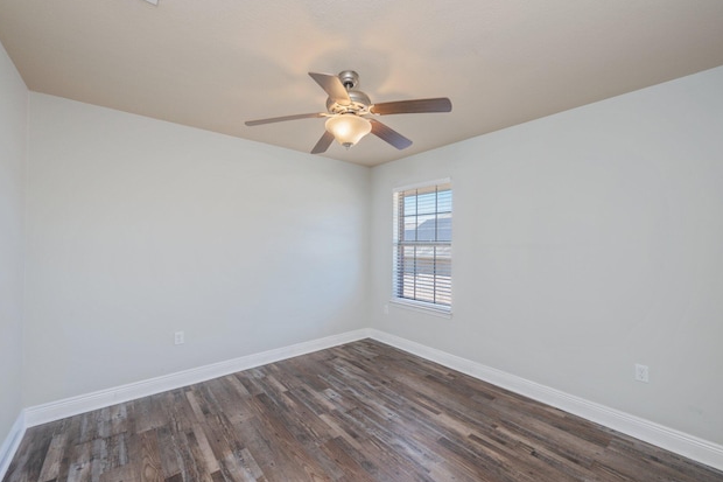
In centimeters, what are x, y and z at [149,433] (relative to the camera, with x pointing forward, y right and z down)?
(228, -152, 138)

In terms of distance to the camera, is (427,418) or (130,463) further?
(427,418)

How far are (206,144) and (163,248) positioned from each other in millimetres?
1096

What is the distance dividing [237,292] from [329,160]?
1.99 meters

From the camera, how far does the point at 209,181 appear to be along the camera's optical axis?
10.5 feet

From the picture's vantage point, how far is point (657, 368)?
87.1 inches

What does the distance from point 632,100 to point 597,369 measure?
2028 millimetres

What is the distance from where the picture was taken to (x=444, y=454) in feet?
6.80

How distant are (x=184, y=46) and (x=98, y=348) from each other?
2.45m

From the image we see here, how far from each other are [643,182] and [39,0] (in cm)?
368

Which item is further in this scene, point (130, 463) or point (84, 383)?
point (84, 383)

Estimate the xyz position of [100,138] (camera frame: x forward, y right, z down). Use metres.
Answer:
(2.63, -2.16, -0.85)

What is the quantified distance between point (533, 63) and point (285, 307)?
10.7ft

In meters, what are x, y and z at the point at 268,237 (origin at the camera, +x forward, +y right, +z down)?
(3.62, -1.06, -0.04)

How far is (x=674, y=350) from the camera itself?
2147 millimetres

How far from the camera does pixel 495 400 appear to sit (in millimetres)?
2768

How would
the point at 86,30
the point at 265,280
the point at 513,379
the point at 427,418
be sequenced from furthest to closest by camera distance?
1. the point at 265,280
2. the point at 513,379
3. the point at 427,418
4. the point at 86,30

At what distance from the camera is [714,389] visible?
2.01 metres

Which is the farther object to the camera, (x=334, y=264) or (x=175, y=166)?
(x=334, y=264)

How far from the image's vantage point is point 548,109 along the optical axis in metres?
2.61

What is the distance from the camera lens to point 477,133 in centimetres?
320

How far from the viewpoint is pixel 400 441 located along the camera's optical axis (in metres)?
2.20

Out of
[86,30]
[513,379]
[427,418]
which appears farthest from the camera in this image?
[513,379]
